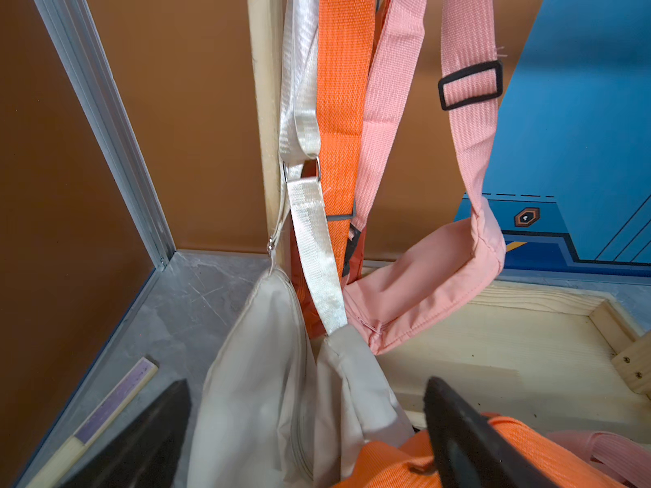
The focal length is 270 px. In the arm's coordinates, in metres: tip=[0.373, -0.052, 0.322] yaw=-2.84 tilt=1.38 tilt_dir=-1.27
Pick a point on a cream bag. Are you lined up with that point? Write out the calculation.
Cream bag: pixel (265, 380)
Going straight down, the gripper lands: below the picture
Offset right in the picture ≈ -0.039 m
Offset up in the picture ≈ 0.096 m
Picture right, in the arm's axes = (cos(yaw), sin(yaw)) = (cos(-2.84), sin(-2.84)) = (-0.955, -0.297)
Picture up, in the arm's axes = (-sin(yaw), cos(yaw)) = (0.297, -0.955)
Move = offset right × picture right + offset up × picture up = -0.039 × (-0.955, -0.297) + 0.096 × (0.297, -0.955) = (0.066, -0.080) m
Goal = tip + move = (0.373, -0.052) + (0.066, -0.080) = (0.439, -0.132) m
Distance to move = √(0.066² + (-0.080)²) = 0.104 m
Lined up (within 0.02 m)? 0.104 ≥ 0.02, so no
